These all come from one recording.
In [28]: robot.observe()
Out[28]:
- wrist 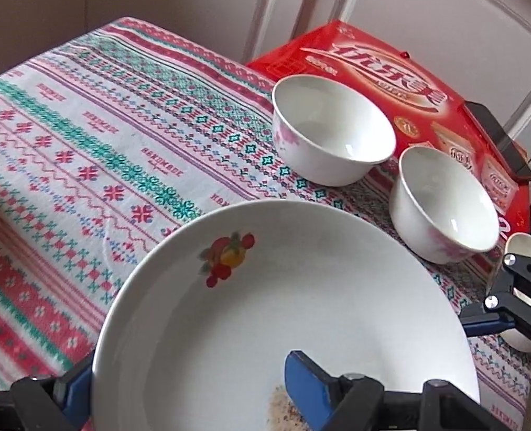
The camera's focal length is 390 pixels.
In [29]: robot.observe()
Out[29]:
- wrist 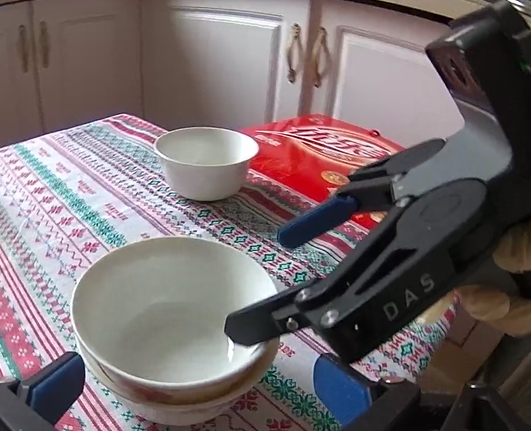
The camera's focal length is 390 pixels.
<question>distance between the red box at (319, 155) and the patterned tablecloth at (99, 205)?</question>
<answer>0.340 m.</answer>
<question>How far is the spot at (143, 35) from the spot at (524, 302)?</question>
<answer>1.306 m.</answer>
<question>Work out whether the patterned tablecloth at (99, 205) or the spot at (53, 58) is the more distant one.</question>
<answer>The spot at (53, 58).</answer>
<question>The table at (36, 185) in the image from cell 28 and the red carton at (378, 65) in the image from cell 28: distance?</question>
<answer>0.508 m.</answer>
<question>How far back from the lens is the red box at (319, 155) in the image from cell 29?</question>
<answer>0.595 m.</answer>
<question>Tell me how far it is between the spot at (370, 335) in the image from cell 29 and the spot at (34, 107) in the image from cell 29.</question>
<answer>1.171 m.</answer>
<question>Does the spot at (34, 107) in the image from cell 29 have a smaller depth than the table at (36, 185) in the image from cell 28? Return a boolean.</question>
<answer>False</answer>
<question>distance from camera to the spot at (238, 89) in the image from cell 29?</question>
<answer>1.019 m.</answer>
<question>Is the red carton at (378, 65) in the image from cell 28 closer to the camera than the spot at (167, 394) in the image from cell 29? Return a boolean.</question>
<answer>False</answer>
